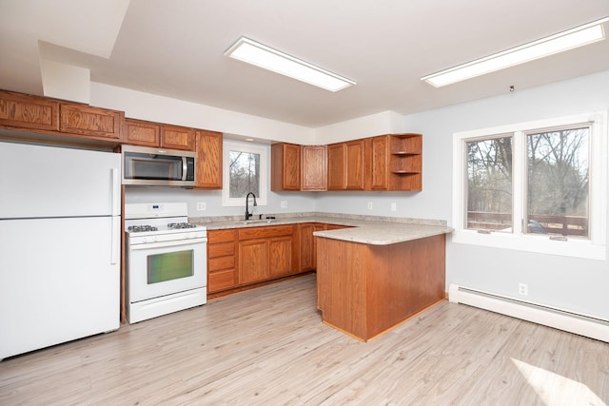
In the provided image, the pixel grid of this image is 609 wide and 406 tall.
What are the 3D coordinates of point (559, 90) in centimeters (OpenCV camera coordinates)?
(260, -115, 292)

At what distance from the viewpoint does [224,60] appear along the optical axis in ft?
8.31

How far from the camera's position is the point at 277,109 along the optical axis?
4031 millimetres

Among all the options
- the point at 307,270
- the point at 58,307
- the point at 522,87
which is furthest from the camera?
the point at 307,270

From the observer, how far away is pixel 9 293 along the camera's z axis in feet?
7.35

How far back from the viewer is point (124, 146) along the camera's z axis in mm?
3021

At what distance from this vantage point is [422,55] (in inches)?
96.6

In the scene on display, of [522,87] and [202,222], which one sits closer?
[522,87]

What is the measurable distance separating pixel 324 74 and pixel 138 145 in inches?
84.8

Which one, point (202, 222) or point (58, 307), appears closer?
point (58, 307)

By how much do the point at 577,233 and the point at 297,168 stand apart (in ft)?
11.8

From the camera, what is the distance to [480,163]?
356 centimetres

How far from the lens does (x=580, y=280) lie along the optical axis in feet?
9.24

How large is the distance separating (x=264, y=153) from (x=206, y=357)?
3.28 meters

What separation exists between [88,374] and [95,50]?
2.31 metres

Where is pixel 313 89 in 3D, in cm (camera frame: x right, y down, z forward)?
(10, -129, 326)

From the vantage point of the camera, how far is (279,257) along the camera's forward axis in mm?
4230

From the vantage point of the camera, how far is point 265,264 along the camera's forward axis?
4.07m

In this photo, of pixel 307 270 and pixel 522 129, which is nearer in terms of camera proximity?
pixel 522 129

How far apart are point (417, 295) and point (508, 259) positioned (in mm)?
1128

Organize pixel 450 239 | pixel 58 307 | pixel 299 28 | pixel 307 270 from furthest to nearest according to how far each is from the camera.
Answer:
pixel 307 270, pixel 450 239, pixel 58 307, pixel 299 28

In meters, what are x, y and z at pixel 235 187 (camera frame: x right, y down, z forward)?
(-1.08, -0.24, 4.48)

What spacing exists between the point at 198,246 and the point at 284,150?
2113 millimetres
